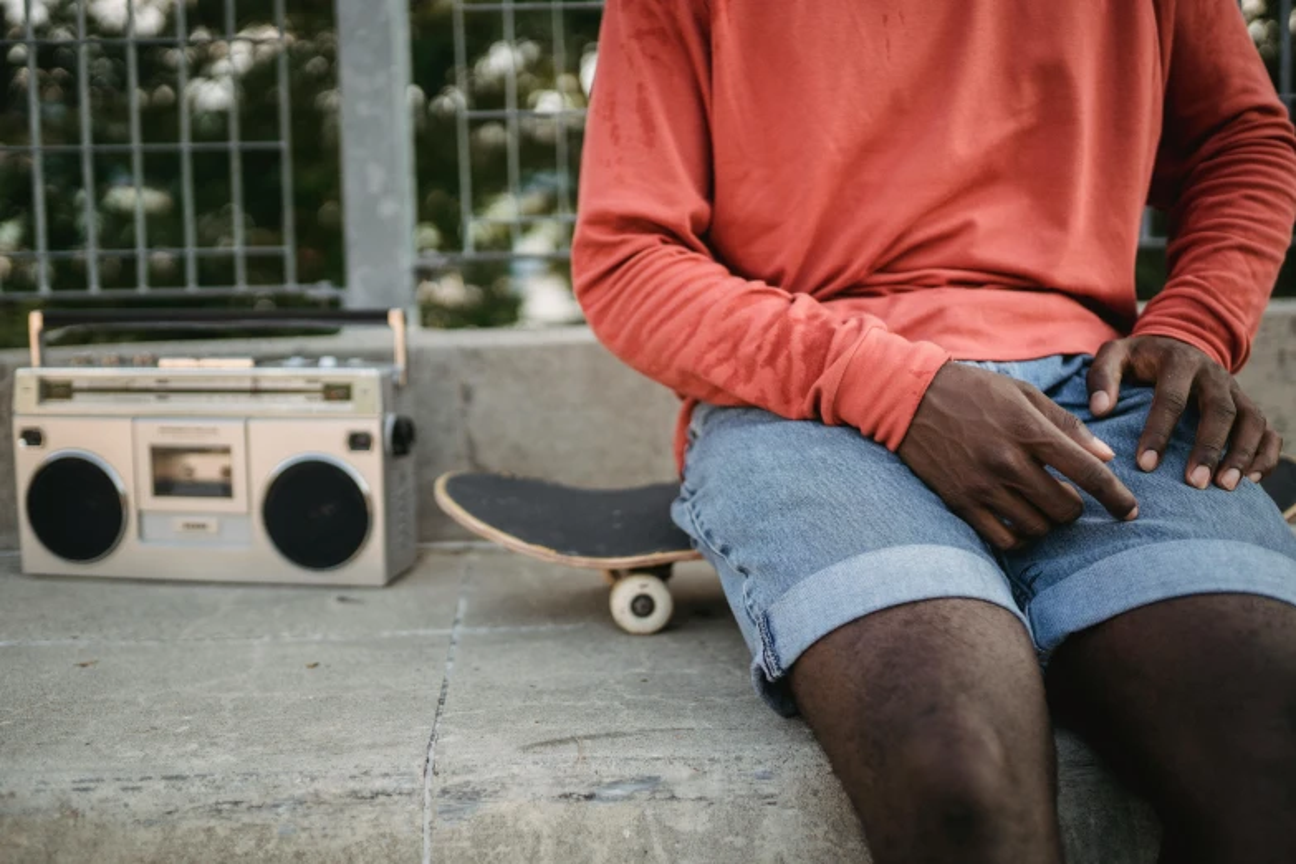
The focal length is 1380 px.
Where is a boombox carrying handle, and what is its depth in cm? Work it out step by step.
Pixel: (219, 320)
Edge pixels: (27, 320), (404, 326)
Span in pixels = sqrt((404 - 27)**2 + (326 - 320)**2) = 377 px
Real span ~ 41.1 cm
Depth = focal length * real span / span in pixels = 1380 * 41.1 / 377 = 150.4 cm
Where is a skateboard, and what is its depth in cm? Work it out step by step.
Pixel: (581, 535)
Edge pixels: (439, 479), (697, 558)
Span in pixels = sqrt((697 - 439)**2 + (558 - 479)**2) = 270 px
Real span ~ 25.8 cm
Depth = focal length * real span / span in pixels = 1380 * 25.8 / 270 = 131.9 cm
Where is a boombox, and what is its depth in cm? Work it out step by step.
Pixel: (216, 459)
Edge pixels: (17, 452), (411, 469)
Span in pixels = sqrt((411 - 17)**2 + (469 - 452)**2) = 394 px
Real span ~ 42.6 cm
Depth = focal length * real span / span in pixels = 1380 * 42.6 / 394 = 149.2 cm
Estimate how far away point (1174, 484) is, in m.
0.933
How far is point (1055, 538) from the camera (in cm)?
93.5
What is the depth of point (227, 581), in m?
1.509
